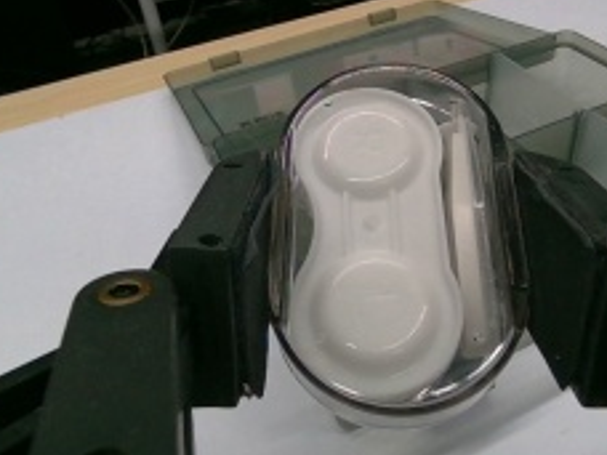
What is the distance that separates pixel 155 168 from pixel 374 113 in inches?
9.25

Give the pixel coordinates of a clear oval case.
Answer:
(395, 238)

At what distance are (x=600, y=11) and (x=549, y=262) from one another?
38.8cm

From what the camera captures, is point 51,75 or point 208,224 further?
point 51,75

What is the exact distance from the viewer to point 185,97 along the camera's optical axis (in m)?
0.343

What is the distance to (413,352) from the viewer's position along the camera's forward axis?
0.263ft

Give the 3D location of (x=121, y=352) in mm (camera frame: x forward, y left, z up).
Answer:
(61, 18, -13)

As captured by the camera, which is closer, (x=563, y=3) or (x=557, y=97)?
(x=557, y=97)

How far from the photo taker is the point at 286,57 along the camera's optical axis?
0.380 m

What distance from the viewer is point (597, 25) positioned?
37.5cm

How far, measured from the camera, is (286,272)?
90 millimetres

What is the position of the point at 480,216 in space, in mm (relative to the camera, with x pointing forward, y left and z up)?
(91, -29, 2)

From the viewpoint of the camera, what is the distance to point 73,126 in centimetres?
35.4

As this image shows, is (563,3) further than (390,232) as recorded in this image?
Yes

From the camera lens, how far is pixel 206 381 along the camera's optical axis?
7.9 cm

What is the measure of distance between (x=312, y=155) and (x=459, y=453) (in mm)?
125

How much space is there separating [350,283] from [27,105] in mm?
383

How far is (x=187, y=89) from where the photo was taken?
1.159ft
